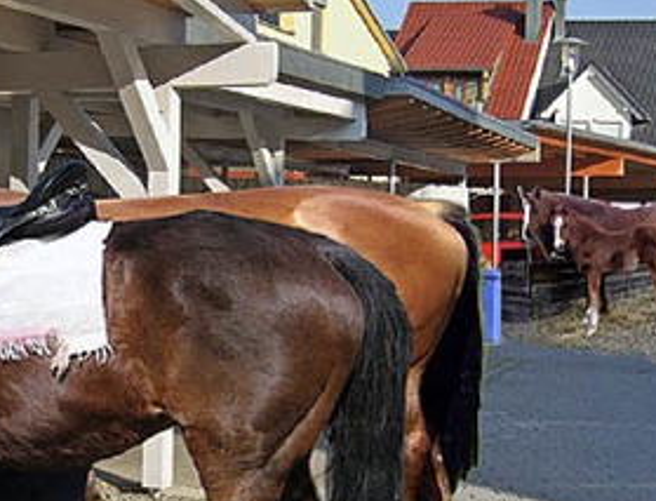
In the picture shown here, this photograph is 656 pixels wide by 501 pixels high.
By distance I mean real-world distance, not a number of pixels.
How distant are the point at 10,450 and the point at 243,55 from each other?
4.16 metres

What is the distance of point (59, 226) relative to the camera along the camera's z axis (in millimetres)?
4472

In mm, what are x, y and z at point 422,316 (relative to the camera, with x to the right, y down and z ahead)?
(415, 292, 6471)

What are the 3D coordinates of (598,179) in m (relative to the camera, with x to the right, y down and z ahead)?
(6.21, -1.61, 34.05)

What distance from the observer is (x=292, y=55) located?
10163 millimetres

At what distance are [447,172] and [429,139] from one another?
4.83m

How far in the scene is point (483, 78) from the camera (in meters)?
46.5

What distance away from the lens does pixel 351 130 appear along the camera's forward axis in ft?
42.7

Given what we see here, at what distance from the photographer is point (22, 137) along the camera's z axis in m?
9.64

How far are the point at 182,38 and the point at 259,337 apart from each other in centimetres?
463

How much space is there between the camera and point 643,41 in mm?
73063

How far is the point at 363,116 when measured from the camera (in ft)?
41.8

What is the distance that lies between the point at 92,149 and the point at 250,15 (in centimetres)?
170

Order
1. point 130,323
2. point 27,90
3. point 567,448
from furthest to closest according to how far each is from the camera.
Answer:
point 567,448
point 27,90
point 130,323

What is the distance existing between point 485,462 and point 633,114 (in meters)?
53.6

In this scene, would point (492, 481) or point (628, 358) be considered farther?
point (628, 358)

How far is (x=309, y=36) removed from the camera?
967 inches

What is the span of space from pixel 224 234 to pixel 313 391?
21.7 inches

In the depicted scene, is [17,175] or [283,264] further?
[17,175]

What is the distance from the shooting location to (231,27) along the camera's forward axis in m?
8.08

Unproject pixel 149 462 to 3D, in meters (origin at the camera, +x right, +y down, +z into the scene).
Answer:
(-1.04, 1.23, 8.40)

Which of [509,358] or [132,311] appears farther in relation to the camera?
[509,358]

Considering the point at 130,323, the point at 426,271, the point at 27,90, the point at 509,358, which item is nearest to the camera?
the point at 130,323
